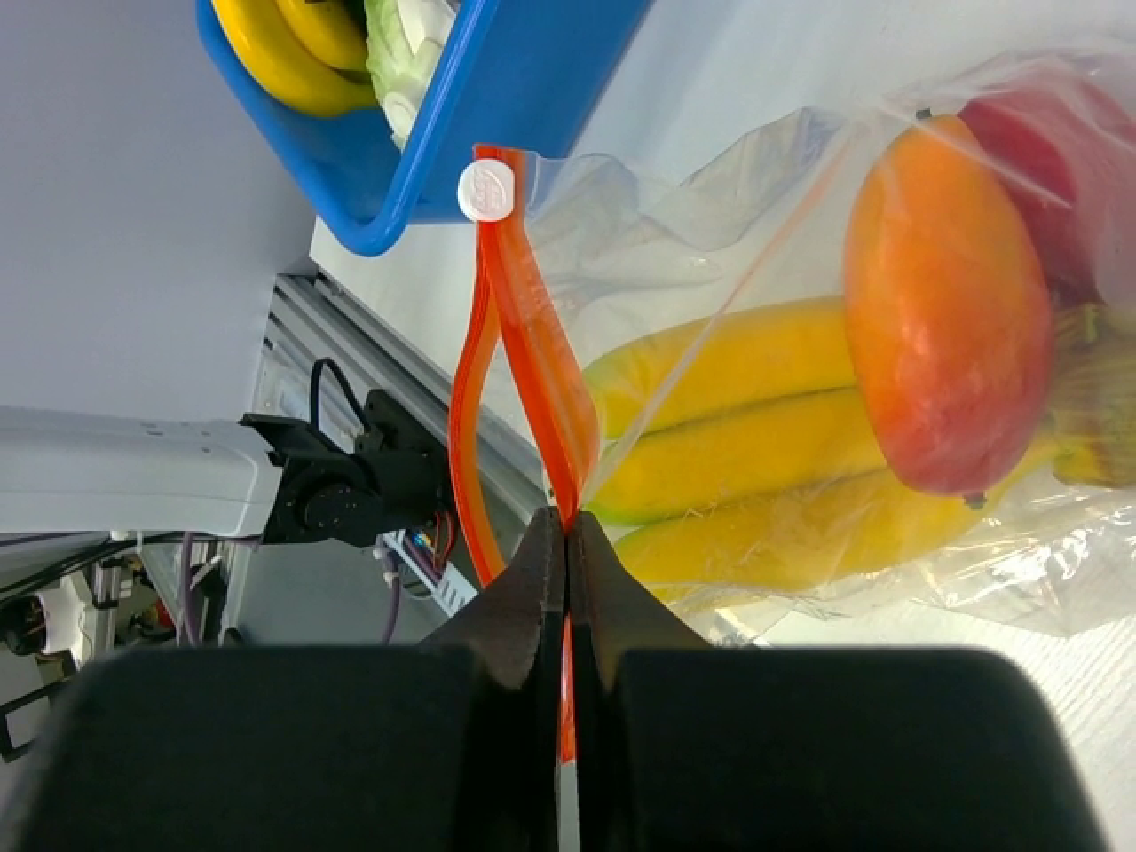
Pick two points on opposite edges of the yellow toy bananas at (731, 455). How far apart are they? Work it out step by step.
Actual size: about 3.0 cm
Endpoints: (723, 415), (741, 496)
Size in the image = sqrt((741 - 723)^2 + (496 - 415)^2) = 83 px
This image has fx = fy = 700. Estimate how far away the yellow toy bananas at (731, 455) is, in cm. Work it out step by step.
Distance from the camera = focal length * actual size / size in the image = 700 * 3.0 / 83 = 25.3 cm
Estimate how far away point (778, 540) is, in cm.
25.4
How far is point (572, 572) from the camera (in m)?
0.107
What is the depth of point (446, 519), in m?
0.528
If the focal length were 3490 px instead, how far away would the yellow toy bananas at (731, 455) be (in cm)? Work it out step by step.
Distance from the camera = focal length * actual size / size in the image = 3490 * 3.0 / 83 = 126.1 cm
